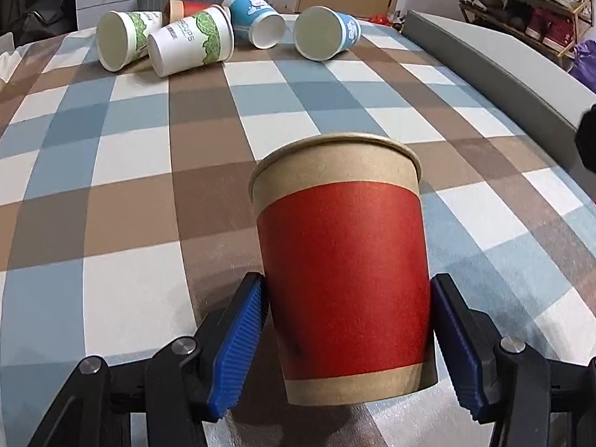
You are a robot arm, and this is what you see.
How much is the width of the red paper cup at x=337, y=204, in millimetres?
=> 54
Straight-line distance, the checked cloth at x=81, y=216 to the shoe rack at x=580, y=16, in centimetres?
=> 165.9
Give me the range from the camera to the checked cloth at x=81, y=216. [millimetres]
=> 170
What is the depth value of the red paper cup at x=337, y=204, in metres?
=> 0.103
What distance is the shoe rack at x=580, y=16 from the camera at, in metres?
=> 1.036
